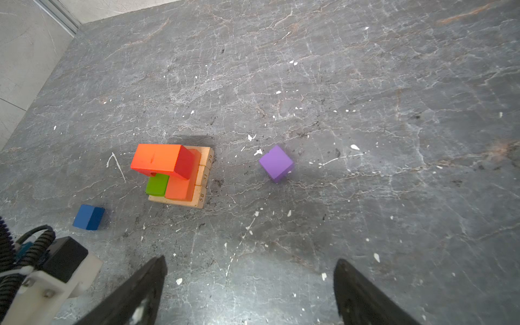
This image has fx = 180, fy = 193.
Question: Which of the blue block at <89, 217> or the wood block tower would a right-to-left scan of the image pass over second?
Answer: The blue block

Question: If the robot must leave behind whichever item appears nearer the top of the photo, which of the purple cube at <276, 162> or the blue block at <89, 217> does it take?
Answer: The blue block

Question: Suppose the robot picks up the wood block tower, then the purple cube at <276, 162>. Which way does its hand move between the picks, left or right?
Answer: Right

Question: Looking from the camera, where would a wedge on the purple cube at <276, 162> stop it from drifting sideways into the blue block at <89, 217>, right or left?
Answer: Left

